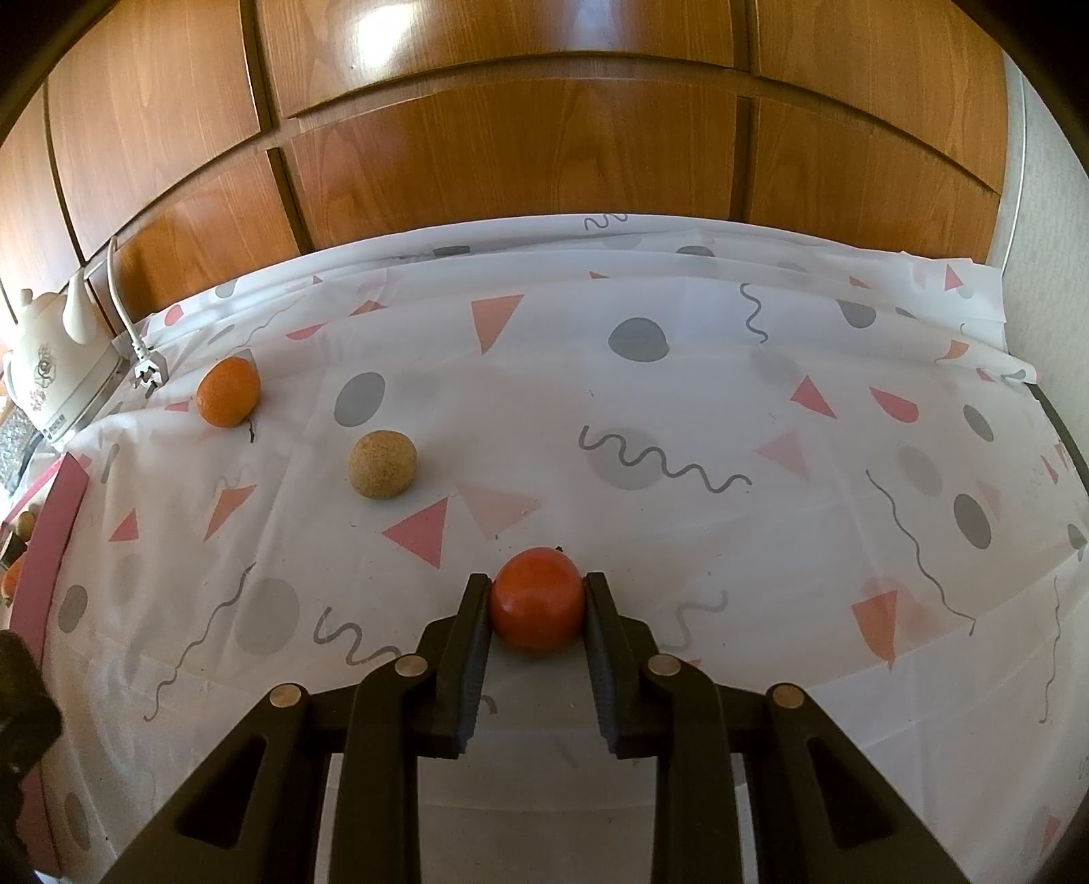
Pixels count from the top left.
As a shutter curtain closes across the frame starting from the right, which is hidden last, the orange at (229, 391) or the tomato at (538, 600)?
The orange.
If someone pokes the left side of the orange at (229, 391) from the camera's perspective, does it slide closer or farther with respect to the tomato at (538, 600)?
Closer.
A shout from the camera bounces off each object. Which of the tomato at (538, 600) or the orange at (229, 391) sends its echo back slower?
The orange.
